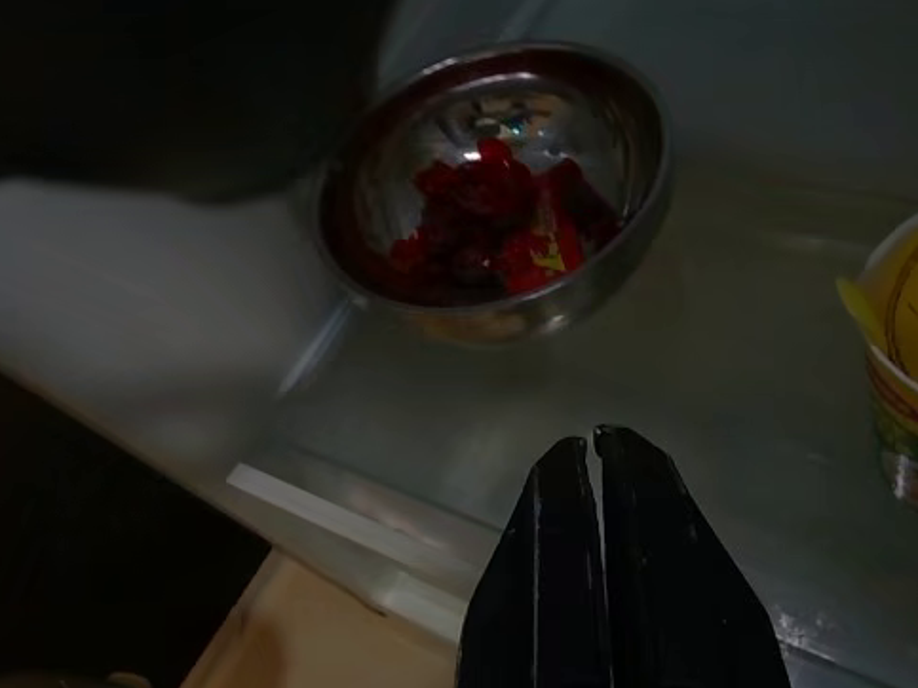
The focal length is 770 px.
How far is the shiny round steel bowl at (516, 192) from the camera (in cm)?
36.9
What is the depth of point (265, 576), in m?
0.716
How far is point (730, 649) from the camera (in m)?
0.068
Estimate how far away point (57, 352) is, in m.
0.316
